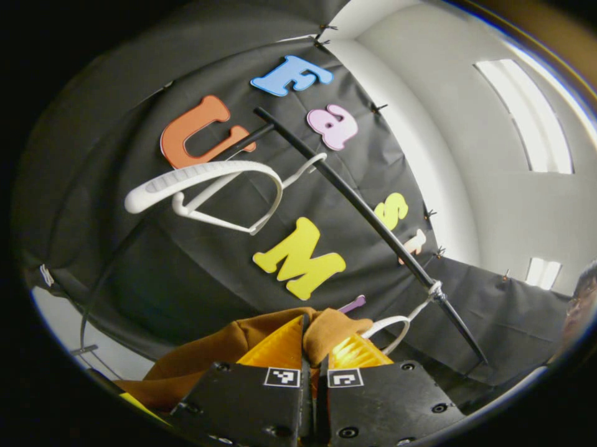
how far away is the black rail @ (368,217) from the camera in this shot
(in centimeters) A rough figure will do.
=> 26 cm
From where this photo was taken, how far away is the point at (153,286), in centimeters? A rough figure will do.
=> 54 cm
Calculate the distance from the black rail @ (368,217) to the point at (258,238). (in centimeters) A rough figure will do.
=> 47 cm
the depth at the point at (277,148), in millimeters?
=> 647 mm
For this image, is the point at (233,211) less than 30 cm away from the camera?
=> no
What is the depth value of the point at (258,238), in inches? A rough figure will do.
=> 26 in
